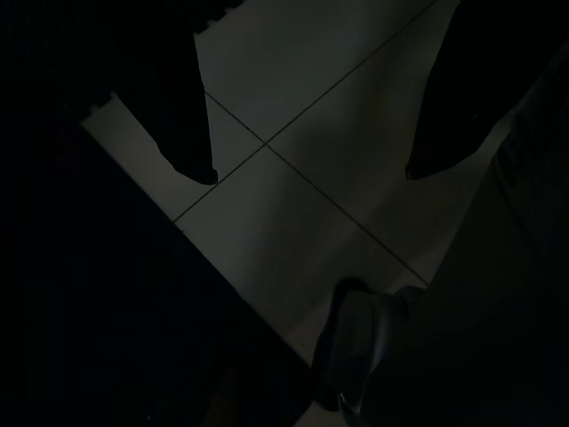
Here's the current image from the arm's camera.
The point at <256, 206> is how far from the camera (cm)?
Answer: About 64.6 centimeters from the camera.
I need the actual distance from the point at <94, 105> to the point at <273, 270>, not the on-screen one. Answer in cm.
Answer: My estimate is 53.3 centimeters.
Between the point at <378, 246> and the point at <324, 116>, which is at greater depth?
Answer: Farther: the point at <324, 116>
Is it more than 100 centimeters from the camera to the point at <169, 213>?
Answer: no
